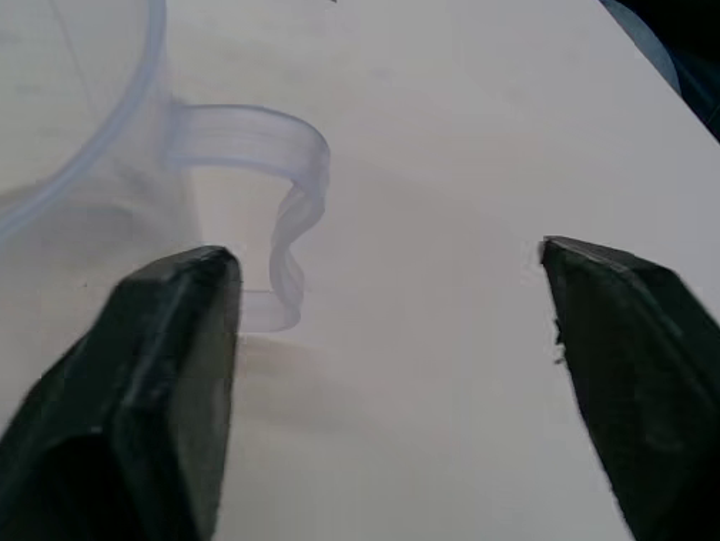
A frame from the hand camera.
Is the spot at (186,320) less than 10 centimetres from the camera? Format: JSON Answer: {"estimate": true}
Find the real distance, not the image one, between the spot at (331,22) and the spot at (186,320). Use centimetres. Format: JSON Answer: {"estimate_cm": 17.4}
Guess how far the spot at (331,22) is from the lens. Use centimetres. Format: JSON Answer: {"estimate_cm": 20.9}
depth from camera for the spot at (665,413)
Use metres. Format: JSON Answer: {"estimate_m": 0.065}
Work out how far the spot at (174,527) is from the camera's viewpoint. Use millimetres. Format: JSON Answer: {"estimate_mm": 65}
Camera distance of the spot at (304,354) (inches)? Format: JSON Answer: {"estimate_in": 5.5}
